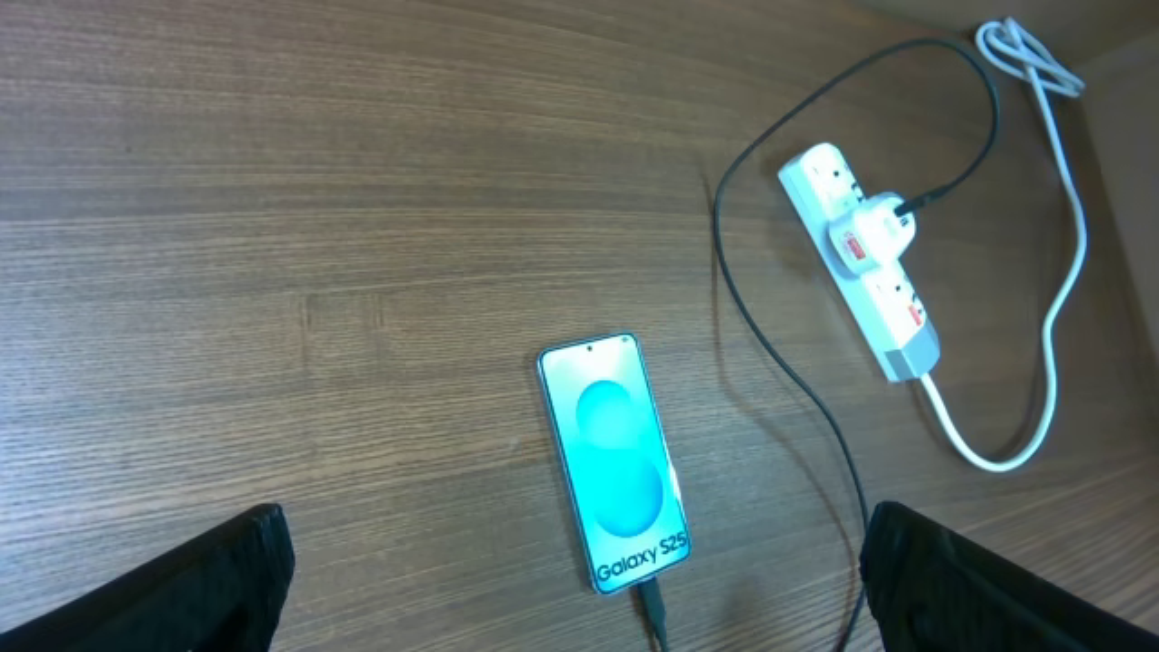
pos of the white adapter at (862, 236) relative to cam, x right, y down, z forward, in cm 21.1, -6.9, 43.7
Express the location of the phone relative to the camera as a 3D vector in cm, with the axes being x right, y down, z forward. 0.8, 3.0, 35.9
